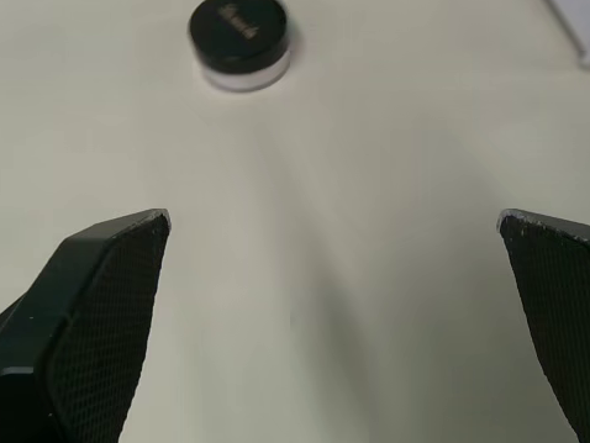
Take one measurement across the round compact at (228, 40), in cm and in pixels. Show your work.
Actual span ≈ 5.1 cm
Opposite edges: (191, 40), (288, 40)
Apparent span = 288 - 191 = 97 px
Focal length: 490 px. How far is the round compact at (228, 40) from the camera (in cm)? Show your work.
Distance from the camera = focal length * actual span / apparent span = 490 * 5.1 / 97 = 25.8 cm
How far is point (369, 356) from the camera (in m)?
0.200
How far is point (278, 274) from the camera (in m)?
0.221
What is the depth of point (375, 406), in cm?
19.0
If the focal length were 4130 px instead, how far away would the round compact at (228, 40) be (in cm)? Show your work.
Distance from the camera = focal length * actual span / apparent span = 4130 * 5.1 / 97 = 217.1 cm
